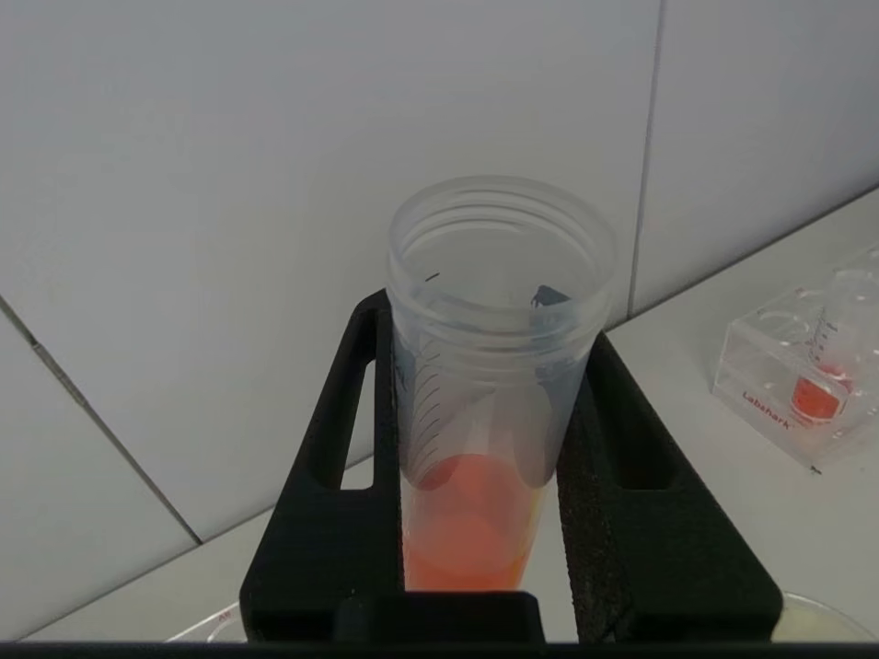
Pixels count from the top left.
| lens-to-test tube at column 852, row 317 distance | 0.335 m |
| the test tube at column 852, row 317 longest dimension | 0.097 m |
